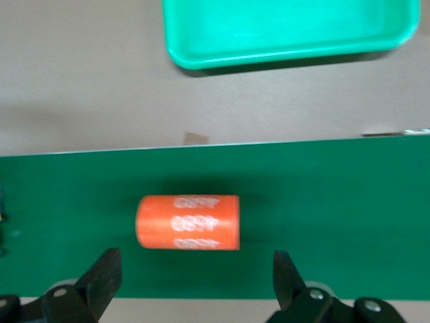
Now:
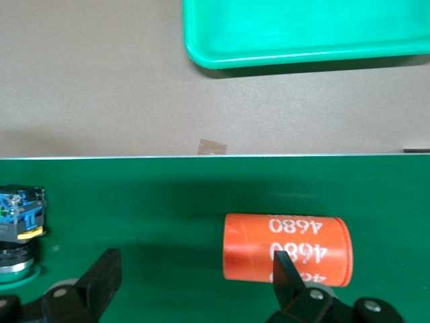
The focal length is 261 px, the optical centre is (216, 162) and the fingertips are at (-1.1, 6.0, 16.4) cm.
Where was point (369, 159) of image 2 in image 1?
[329, 143]
